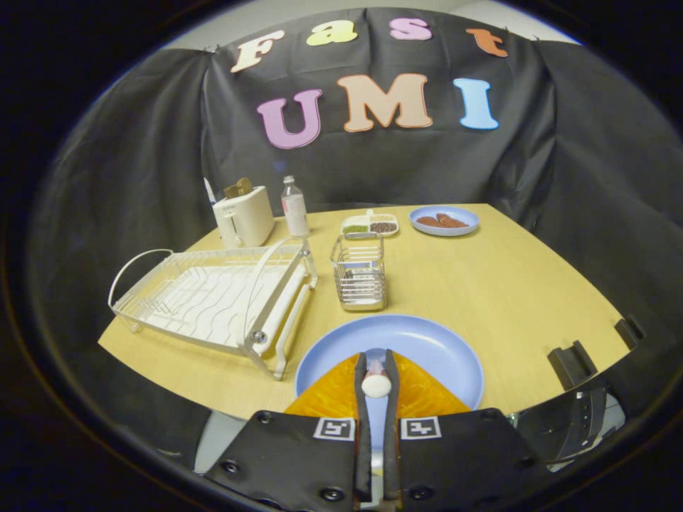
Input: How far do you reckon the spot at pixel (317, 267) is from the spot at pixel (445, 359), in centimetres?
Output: 34.3 centimetres
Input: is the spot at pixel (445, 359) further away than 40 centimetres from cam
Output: No
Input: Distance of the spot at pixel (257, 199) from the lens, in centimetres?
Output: 65.3 centimetres
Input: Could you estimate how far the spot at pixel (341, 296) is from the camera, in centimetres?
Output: 35.6 centimetres
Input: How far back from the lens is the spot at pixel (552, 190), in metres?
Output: 0.654 metres
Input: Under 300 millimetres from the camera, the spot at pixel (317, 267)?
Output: No
